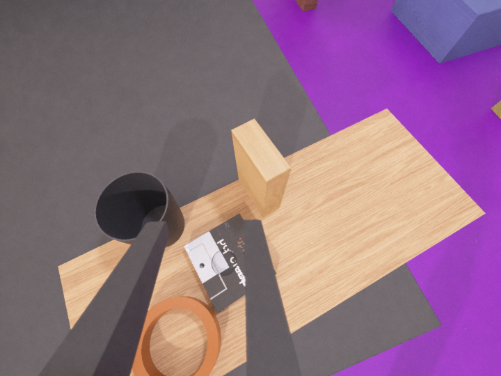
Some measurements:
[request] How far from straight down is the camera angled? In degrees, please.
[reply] 23°
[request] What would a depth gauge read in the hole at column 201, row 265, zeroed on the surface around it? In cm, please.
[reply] 1.0 cm
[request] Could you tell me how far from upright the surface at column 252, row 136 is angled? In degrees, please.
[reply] 90°
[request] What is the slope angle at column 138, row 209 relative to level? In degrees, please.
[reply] 83°
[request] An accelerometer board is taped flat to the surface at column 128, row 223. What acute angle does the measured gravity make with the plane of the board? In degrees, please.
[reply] 6°
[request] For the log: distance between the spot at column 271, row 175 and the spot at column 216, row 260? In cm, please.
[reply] 15.4 cm
